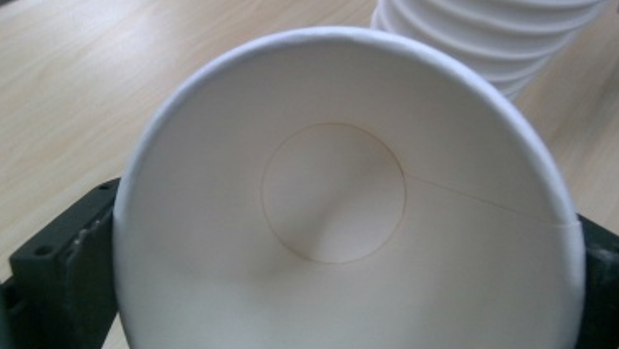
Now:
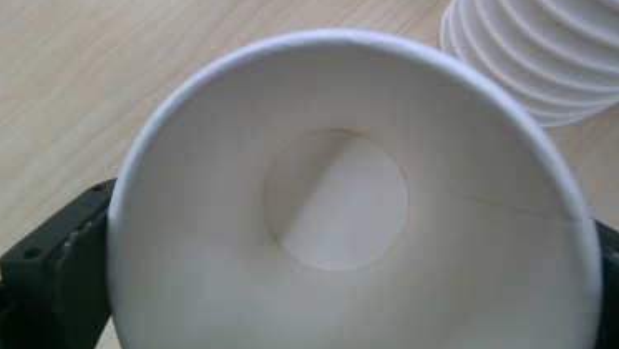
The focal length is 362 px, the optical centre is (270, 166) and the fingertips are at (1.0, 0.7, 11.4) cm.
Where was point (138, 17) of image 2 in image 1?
[135, 106]
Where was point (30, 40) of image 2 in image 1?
[50, 120]
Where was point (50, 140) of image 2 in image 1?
[56, 190]
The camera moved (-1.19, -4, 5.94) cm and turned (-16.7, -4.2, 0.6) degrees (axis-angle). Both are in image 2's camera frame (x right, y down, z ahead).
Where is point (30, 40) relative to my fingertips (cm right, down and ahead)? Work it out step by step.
In image 1: (50, 120)
Lens distortion: small
Without the rotation = (50, 120) rotated by (16.7, 4.2, -0.6) degrees = (68, 12)
Parallax in x = 68 - 30 = 38 px
Pixels from centre = 68 - 270 = -202 px
Depth = (focal length * move right - pixels from centre * move ahead) / parallax = (362 * (-1.19) - (-202) * 5.94) / 38 = (-430.78 - (-1199.88)) / 38 = 769.1 / 38 = 20.2 cm
Right of the camera ~ -13.6 cm
Down from the camera ~ -7.1 cm
Offset = (right, down, depth) - fingertips = (-13.6, -7.1, 20.2) - (1.0, 0.7, 11.4) = (-14.6, -7.8, 8.8) cm
Between the fingers? no
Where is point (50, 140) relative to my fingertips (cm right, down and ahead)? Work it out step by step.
In image 1: (56, 190)
Lens distortion: small
Without the rotation = (56, 190) rotated by (16.7, 4.2, -0.6) degrees = (86, 86)
Parallax in y = 86 - 140 = -54 px
Pixels from centre = 86 - 166 = -80 px
Depth = (focal length * move down - pixels from centre * move ahead) / parallax = (362 * (-4) - (-80) * 5.94) / (-54) = (-1448 - (-475.2)) / (-54) = -972.8 / (-54) = 18.0 cm
Right of the camera = (x - centre x) * depth / focal length = (50 - 270) * 18.0 / 362 = -10.9 cm
Down from the camera = (y - centre y) * depth / focal length = (140 - 166) * 18.0 / 362 = -1.3 cm
Offset = (right, down, depth) - fingertips = (-10.9, -1.3, 18.0) - (1.0, 0.7, 11.4) = (-11.9, -2.0, 6.6) cm
Between the fingers? no
